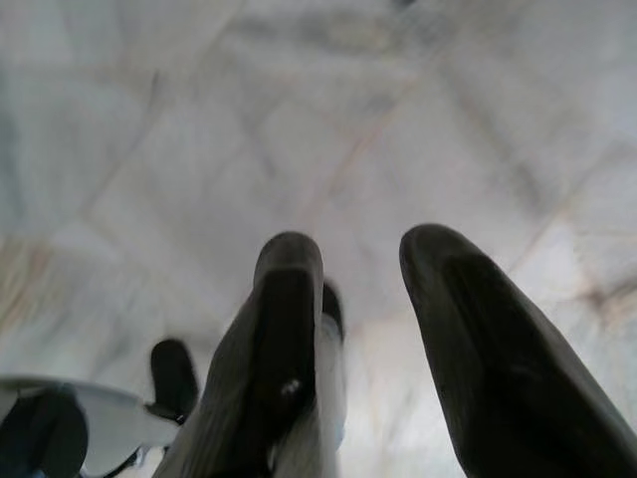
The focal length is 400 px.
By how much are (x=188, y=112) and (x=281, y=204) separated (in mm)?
228

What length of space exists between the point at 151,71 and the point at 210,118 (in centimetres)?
15.8

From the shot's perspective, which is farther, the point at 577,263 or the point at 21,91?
the point at 21,91

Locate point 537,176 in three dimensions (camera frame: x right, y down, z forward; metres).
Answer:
(0.337, -0.088, 0.619)

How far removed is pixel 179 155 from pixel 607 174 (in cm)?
67.6

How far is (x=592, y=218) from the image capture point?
0.609m

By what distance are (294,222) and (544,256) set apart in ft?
1.276

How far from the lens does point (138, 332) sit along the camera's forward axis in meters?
0.664

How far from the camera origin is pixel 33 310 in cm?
68.9

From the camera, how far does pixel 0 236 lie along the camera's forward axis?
71.7 cm

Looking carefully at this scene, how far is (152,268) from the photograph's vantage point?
66.7cm

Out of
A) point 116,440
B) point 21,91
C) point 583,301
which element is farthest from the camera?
point 21,91

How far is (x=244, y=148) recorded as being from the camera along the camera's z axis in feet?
2.171

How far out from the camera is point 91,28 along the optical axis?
2.634ft

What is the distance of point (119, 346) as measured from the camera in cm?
66.6

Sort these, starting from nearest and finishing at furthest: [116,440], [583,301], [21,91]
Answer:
[116,440]
[583,301]
[21,91]

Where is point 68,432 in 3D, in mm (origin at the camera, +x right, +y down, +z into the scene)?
(-200, 158, 320)

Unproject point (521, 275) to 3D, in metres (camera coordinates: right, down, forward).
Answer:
(0.308, 0.063, 0.614)

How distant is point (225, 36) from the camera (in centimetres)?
68.5

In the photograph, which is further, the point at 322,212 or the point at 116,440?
the point at 322,212

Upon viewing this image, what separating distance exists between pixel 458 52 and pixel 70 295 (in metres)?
0.755

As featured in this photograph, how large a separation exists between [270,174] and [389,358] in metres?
0.344

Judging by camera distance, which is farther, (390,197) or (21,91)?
(21,91)
